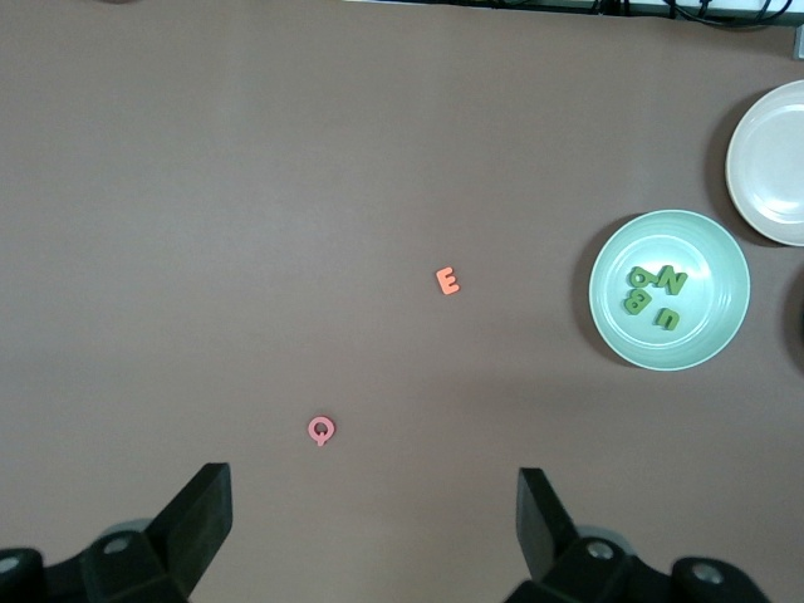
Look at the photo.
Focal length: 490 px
The true width of the mint green plate is 197 mm.
